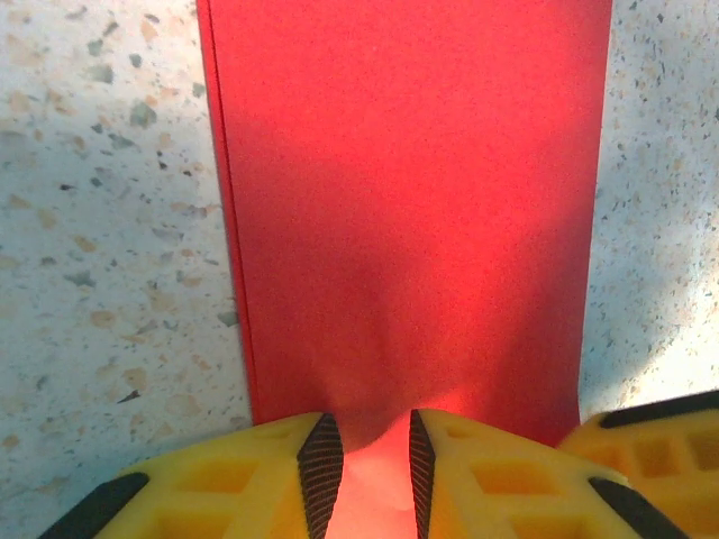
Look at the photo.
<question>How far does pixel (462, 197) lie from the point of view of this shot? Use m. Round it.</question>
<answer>The camera is 0.10 metres from pixel (462, 197).</answer>
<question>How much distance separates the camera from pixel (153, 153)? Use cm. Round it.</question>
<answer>About 7 centimetres.</answer>
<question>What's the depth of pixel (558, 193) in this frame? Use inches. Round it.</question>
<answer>Around 5 inches.</answer>
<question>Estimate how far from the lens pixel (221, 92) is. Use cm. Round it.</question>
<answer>7 centimetres or so.</answer>
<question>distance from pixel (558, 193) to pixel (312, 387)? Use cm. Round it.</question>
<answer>Best guess: 8 centimetres.</answer>
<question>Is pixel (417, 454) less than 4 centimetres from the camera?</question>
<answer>no</answer>
